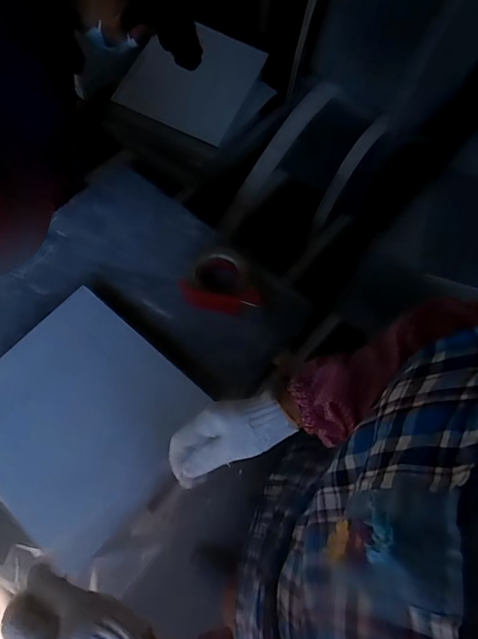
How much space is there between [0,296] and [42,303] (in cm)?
8.4

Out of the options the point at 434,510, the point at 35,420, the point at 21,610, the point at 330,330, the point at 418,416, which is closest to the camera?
the point at 434,510

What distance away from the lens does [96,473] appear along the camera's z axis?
729 mm

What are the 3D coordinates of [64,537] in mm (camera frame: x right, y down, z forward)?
(-279, 346, 668)

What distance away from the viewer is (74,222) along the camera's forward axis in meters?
0.83

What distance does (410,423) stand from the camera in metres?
0.26

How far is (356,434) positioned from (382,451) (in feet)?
0.16

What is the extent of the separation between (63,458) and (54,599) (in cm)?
37.9

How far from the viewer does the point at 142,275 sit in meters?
0.81

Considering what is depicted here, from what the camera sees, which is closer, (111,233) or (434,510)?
(434,510)

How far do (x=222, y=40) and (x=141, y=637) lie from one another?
1801 millimetres

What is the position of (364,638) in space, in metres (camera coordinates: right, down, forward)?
(0.057, 0.146, 0.203)

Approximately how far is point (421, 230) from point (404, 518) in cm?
104.5

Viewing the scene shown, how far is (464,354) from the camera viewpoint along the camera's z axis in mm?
260

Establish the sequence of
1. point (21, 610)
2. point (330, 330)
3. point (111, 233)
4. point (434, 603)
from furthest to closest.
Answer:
point (330, 330)
point (111, 233)
point (21, 610)
point (434, 603)

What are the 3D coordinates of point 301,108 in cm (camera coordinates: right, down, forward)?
(17.3, -59.4, 123.5)

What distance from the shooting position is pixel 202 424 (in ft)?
1.52

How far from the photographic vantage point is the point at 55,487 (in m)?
0.69

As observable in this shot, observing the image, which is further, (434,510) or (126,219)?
(126,219)

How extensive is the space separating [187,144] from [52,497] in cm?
113.4

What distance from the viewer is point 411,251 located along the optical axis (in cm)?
116.0

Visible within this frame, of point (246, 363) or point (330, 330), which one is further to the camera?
point (330, 330)

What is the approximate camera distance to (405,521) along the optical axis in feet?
0.71
